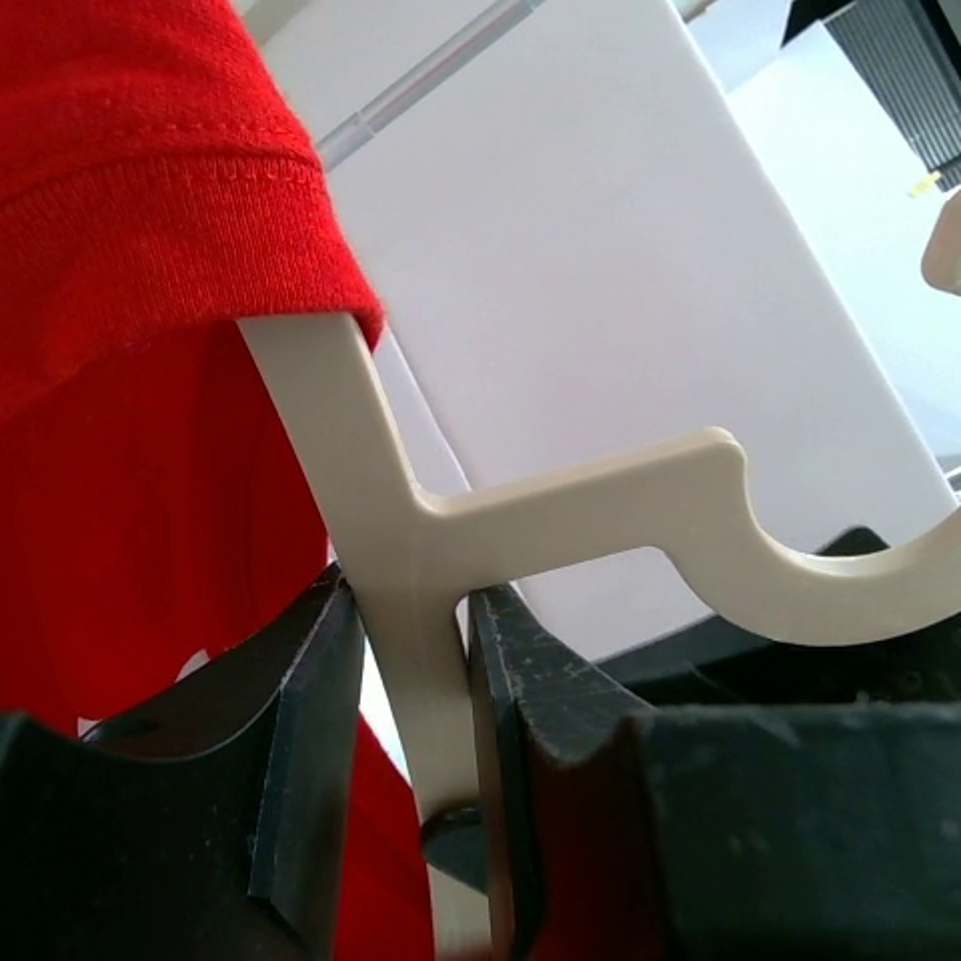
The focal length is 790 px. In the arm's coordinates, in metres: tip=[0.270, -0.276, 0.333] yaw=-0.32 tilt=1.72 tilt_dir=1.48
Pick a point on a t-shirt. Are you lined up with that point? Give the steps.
T-shirt: pixel (53, 191)
Going straight down, the gripper lands at: (413, 577)
Gap right in the image: about -0.087 m
Gap up in the image: about 0.004 m
Image right, in the arm's axes = (cos(yaw), sin(yaw)) = (cos(-0.32), sin(-0.32)) = (0.949, -0.315)
Image up, in the arm's axes = (-sin(yaw), cos(yaw)) = (0.315, 0.949)
Move = gap right * image right + gap up * image up = -0.087 * (0.949, -0.315) + 0.004 * (0.315, 0.949) = (-0.081, 0.031) m
Target = tip + move = (0.270, -0.276) + (-0.081, 0.031) = (0.189, -0.245) m
Length of the move = sqrt((-0.081)^2 + 0.031^2) = 0.087 m
Lined up (within 0.02 m)? 0.087 >= 0.02, so no
